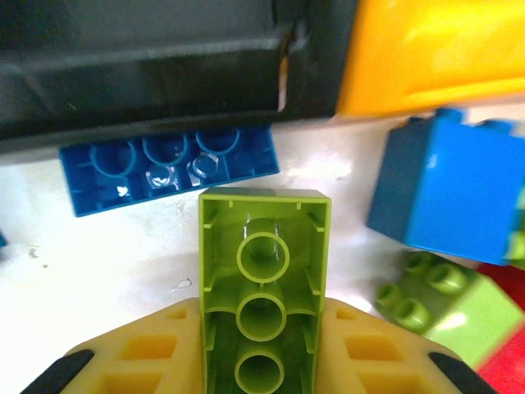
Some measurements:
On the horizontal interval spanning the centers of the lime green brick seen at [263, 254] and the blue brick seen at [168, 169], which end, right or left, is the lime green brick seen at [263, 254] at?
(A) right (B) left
(A)
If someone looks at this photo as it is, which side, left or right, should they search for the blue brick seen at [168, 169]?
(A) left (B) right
(A)
